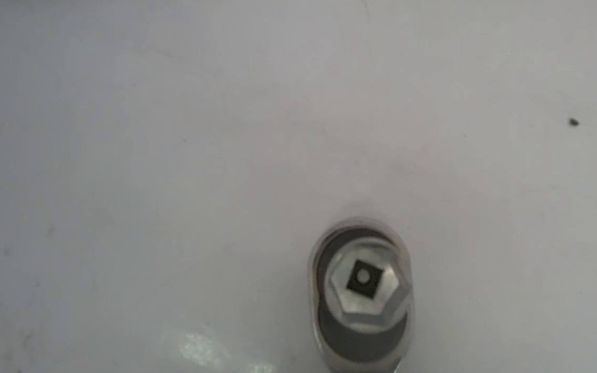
Give me the depth of the spot at pixel (98, 320).
10.6 cm
distance the spot at pixel (560, 90) and the spot at pixel (282, 156)
9.2 cm
How long would a straight line from the spot at pixel (385, 78) to the spot at pixel (468, 347) be?
8.0 cm
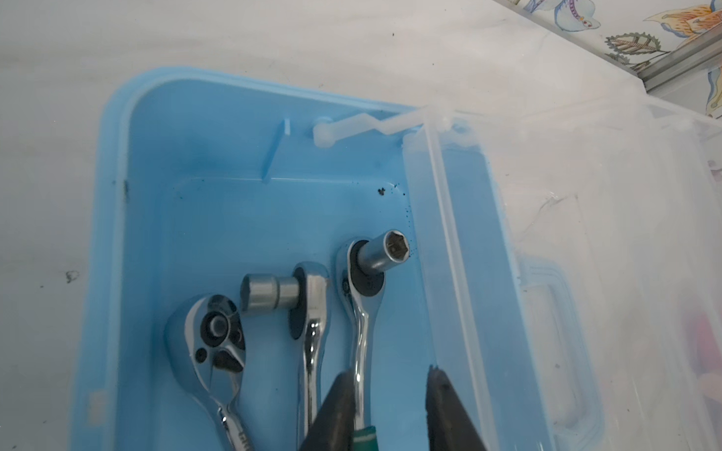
Give me the depth of the spot at pixel (320, 370).
17.6 cm
distance the spot at pixel (320, 370) and the spot at pixel (1, 36)
20.5 cm
How long would a straight line from the spot at pixel (361, 31) to the spot at pixel (486, 435) be?
25.1 cm
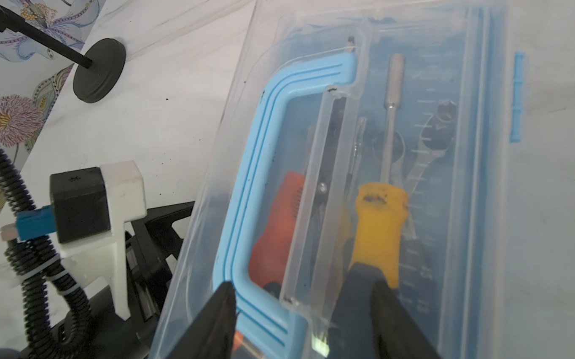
Give me the depth of the spot at pixel (27, 16).
51.7 cm
distance the spot at pixel (115, 189) and the spot at pixel (571, 151)
29.6 cm
How long would a straight line from the spot at pixel (27, 16) to the spot at pixel (108, 210) be?
59.5 cm
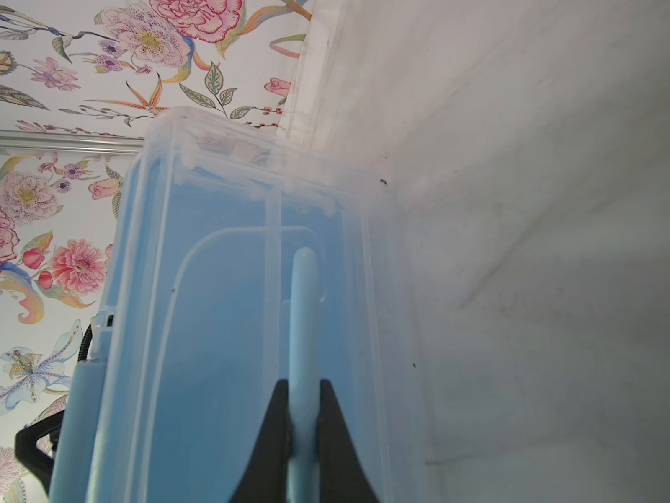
Give me the depth of the spot at pixel (433, 76).
14.2 cm
distance the spot at pixel (459, 276) and the spot at pixel (433, 76)
9.2 cm
How long would a straight line from the spot at pixel (36, 379) to the spot at pixel (480, 442) be?
91.0 cm
